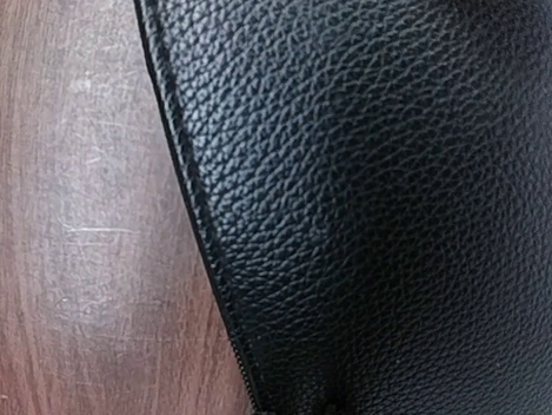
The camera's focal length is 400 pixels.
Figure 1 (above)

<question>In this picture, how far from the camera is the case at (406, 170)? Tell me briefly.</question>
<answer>It's 8.3 centimetres away.</answer>
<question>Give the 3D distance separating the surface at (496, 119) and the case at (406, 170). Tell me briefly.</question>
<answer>Somewhere around 2.6 centimetres.</answer>
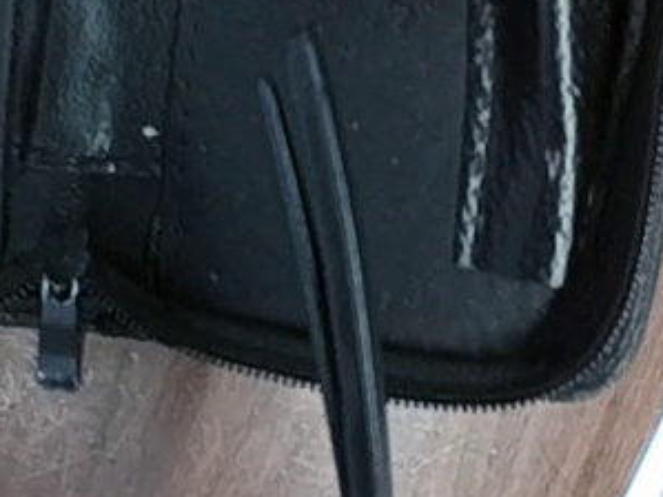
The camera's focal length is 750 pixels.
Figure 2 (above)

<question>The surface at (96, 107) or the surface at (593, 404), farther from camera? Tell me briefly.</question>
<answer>Looks like the surface at (593, 404).</answer>
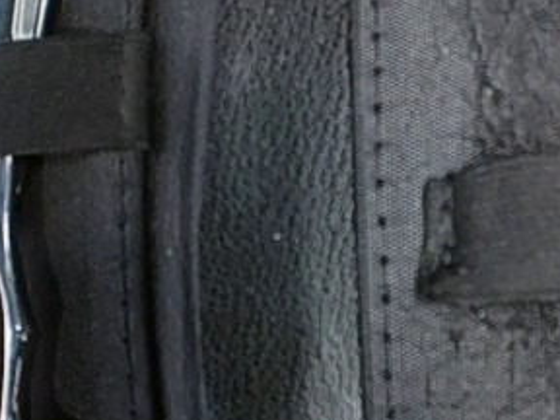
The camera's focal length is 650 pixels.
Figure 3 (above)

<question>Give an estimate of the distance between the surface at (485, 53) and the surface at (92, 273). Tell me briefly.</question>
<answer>I get 6.5 centimetres.</answer>
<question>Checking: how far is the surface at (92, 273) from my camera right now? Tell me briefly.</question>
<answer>Maybe 9.7 centimetres.</answer>
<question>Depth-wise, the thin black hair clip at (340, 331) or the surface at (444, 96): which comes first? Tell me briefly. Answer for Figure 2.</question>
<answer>The thin black hair clip at (340, 331) is closer.</answer>
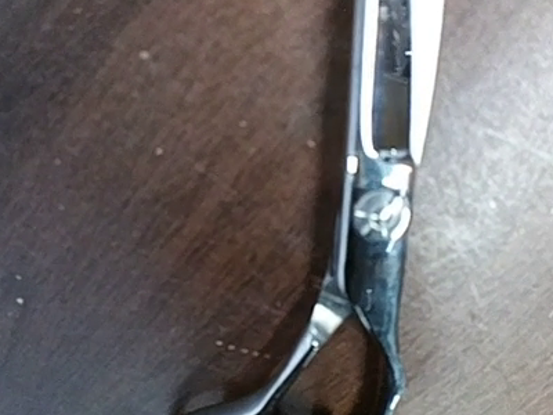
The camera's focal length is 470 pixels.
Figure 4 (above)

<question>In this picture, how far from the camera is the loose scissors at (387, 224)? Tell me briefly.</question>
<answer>The loose scissors at (387, 224) sit about 7.3 centimetres away.</answer>
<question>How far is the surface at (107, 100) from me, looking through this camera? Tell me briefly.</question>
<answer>Looks like 7.1 centimetres.</answer>
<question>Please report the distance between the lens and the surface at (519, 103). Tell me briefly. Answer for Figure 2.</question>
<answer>Roughly 12.5 centimetres.</answer>
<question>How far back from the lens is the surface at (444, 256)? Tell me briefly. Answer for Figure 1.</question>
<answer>Estimated at 8.7 centimetres.</answer>
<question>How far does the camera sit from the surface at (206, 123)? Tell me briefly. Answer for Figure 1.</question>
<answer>Roughly 8.1 centimetres from the viewpoint.</answer>
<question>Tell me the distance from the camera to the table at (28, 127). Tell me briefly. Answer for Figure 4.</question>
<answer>Close to 7.2 centimetres.</answer>
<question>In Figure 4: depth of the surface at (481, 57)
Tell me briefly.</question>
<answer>The camera is 6.7 centimetres from the surface at (481, 57).</answer>
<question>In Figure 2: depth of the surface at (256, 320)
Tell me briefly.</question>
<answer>Approximately 13.8 centimetres.</answer>
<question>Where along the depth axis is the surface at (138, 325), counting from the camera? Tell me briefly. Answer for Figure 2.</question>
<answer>13.6 centimetres.</answer>
